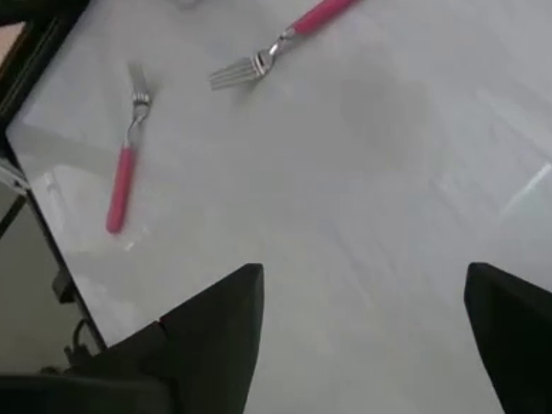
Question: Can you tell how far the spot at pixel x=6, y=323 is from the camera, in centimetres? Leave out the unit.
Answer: 223.3

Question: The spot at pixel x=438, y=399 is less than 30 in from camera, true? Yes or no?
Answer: yes

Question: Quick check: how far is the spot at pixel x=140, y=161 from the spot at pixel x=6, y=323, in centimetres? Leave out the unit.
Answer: 210.3

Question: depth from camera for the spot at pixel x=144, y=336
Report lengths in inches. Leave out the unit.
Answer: 2.8

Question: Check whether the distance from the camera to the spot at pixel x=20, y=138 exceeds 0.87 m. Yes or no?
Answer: no

